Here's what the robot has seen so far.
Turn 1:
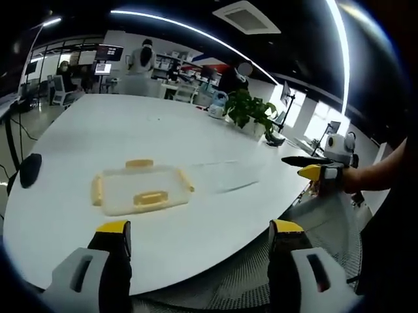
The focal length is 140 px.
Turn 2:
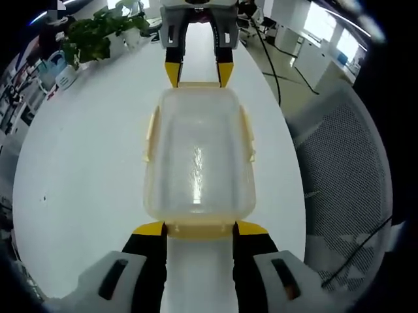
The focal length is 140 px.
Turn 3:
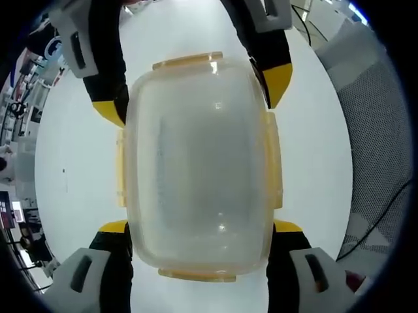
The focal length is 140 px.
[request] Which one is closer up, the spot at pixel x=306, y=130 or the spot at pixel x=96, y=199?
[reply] the spot at pixel x=306, y=130
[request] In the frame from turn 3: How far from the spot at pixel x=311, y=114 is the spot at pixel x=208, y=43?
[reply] 19.9 cm
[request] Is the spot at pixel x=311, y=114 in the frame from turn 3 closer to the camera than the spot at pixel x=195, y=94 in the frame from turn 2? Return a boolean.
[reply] true
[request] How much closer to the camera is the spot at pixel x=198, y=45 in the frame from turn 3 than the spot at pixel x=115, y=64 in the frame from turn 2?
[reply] 17.5 cm
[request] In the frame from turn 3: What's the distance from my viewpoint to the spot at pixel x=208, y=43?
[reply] 17.6 cm
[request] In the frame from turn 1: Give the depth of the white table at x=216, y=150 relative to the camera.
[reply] 51.8 cm
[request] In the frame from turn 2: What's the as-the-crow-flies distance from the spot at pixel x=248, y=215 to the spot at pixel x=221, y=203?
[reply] 4.6 cm
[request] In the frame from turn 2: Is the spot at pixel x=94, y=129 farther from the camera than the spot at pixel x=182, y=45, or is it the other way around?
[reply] the spot at pixel x=94, y=129
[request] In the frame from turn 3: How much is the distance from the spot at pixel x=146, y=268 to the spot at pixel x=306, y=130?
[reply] 31.0 cm
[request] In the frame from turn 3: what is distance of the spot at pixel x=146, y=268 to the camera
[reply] 15.4 cm
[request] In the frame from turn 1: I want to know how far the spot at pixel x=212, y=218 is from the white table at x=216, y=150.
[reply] 30.9 cm
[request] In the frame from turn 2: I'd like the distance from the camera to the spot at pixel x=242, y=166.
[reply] 20.4 cm
